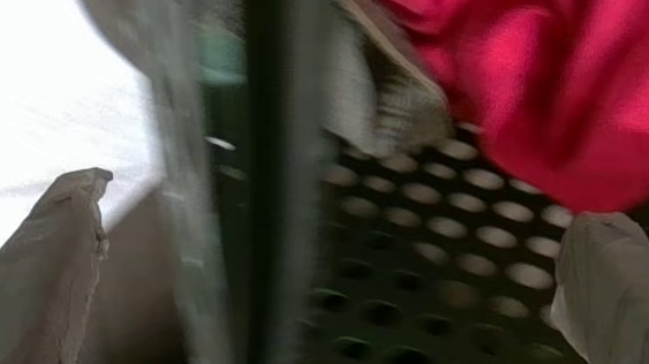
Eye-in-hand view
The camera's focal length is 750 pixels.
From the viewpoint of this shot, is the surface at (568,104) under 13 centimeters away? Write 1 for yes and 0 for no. 0
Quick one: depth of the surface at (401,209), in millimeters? 396 millimeters
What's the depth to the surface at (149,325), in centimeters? 57 centimeters
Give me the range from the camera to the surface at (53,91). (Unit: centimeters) 47 centimeters
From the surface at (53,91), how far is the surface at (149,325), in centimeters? 20 centimeters
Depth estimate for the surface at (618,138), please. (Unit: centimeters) 26 centimeters
